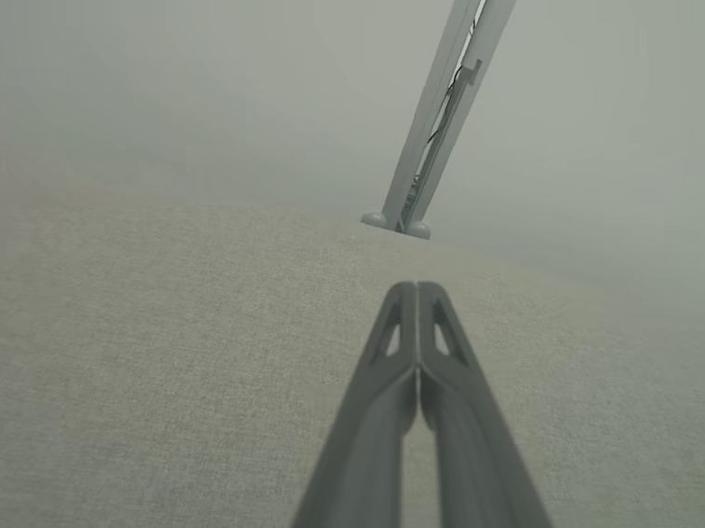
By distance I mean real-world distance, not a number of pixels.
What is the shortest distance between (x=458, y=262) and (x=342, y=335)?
0.570ft

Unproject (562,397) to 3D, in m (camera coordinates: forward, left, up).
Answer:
(0.294, -0.142, -0.092)

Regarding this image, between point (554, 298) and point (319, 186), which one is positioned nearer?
point (554, 298)

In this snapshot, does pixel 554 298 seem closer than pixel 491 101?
Yes

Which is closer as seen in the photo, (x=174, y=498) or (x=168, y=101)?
(x=174, y=498)

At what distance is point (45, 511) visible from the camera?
0.609 feet

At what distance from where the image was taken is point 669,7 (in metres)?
0.576

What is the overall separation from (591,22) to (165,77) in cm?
60.3

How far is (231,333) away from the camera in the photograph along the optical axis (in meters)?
0.277

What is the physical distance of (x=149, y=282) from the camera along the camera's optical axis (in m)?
0.300

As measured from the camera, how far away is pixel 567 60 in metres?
0.626

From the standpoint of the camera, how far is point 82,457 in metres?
0.204

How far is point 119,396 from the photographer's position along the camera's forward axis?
231 mm

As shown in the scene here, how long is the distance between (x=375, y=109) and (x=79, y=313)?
515 mm

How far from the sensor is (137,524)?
188 mm

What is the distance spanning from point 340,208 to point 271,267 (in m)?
0.425

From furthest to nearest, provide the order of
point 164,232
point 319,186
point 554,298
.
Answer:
point 319,186 > point 554,298 > point 164,232

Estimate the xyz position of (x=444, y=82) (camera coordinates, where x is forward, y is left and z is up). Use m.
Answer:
(0.656, -0.135, 0.266)

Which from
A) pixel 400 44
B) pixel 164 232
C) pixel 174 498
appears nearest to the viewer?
pixel 174 498

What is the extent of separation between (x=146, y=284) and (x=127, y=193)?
0.120 m

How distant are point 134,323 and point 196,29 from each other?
1.690 ft

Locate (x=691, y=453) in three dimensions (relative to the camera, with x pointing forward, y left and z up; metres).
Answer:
(0.279, -0.231, -0.132)

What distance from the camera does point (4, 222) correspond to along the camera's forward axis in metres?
0.316
